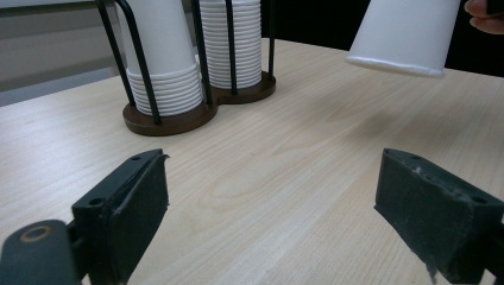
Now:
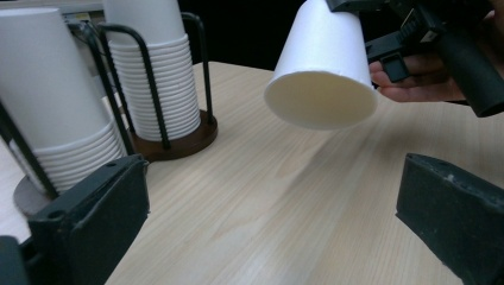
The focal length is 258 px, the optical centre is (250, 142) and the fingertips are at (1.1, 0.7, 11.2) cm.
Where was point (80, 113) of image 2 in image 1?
[178, 50]
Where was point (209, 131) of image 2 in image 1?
[269, 85]
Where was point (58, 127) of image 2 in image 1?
[163, 57]
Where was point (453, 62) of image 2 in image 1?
out of view
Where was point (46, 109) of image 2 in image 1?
[158, 43]
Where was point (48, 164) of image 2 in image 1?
[154, 87]
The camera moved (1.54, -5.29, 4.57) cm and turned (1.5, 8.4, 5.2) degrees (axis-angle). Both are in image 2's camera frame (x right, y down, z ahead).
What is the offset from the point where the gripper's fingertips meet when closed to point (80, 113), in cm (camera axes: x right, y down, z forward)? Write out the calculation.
In image 1: (178, 50)
Lens distortion: small
With the camera's turn undone = (178, 50) rotated by (-1.5, -8.4, -5.2) degrees = (128, 62)
Parallax in y = 62 - 113 = -51 px
Pixels from centre = 62 - 142 = -80 px
Depth = (focal length · move down - pixels from centre · move ahead) / parallax = (258 · (-5.29) - (-80) · 4.57) / (-51) = (-1364.82 - (-365.6)) / (-51) = -999.22 / (-51) = 19.6 cm
Right of the camera ≈ -13.1 cm
Down from the camera ≈ -2.2 cm
Offset = (right, down, depth) - fingertips = (-13.1, -2.2, 19.6) - (1.1, 0.7, 11.2) = (-14.2, -2.9, 8.4) cm
Would the fingertips close on that exact spot? no
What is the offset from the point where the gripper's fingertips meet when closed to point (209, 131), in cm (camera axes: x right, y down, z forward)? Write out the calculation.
In image 1: (269, 85)
Lens distortion: small
With the camera's turn undone = (269, 85) rotated by (-1.5, -8.4, -5.2) degrees = (226, 92)
Parallax in y = 92 - 131 = -39 px
Pixels from centre = 92 - 142 = -50 px
Depth = (focal length · move down - pixels from centre · move ahead) / parallax = (258 · (-5.29) - (-50) · 4.57) / (-39) = (-1364.82 - (-228.5)) / (-39) = -1136.32 / (-39) = 29.1 cm
Right of the camera = (x - centre x) · depth / focal length = (209 - 250) · 29.1 / 258 = -4.6 cm
Down from the camera = (y - centre y) · depth / focal length = (131 - 142) · 29.1 / 258 = -1.2 cm
Offset = (right, down, depth) - fingertips = (-4.6, -1.2, 29.1) - (1.1, 0.7, 11.2) = (-5.7, -1.9, 17.9) cm
Would the fingertips close on that exact spot? no
